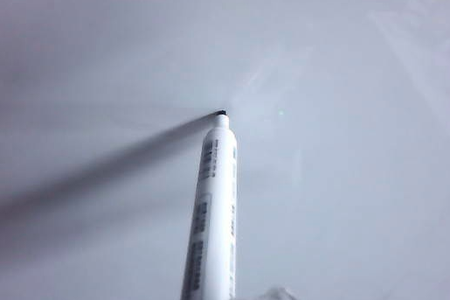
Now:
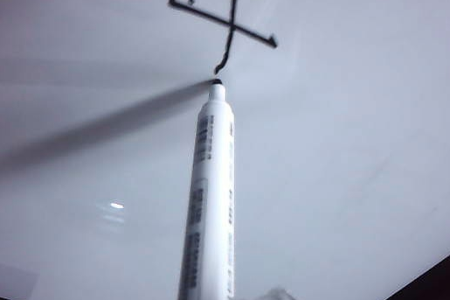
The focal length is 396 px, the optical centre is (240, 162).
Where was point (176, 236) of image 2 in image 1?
out of view
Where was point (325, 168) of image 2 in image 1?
[338, 297]
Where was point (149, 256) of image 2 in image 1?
out of view
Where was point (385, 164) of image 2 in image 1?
[388, 295]
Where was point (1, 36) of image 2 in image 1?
[86, 198]
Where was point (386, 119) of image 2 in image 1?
[385, 260]
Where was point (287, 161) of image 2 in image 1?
[305, 291]
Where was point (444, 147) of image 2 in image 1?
[434, 282]
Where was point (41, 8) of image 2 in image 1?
[122, 182]
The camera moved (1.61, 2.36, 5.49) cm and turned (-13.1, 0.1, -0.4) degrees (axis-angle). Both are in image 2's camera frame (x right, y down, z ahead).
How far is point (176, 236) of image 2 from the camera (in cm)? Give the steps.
In image 1: out of view, so can't triangulate
Depth by eye ≈ 29.0 cm
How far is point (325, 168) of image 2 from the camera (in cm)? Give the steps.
In image 1: (338, 297)
Lens distortion: small
With the camera's turn undone = (338, 297) rotated by (13.1, -0.1, 0.4) degrees = (332, 202)
Shift in y = 202 - 168 = 34 px
Pixels from centre = 202 - 162 = 40 px
Depth = (focal length * move down - pixels from centre * move ahead) / shift = (396 * 2.36 - 40 * 5.49) / 34 = (934.56 - 219.6) / 34 = 714.96 / 34 = 21.0 cm
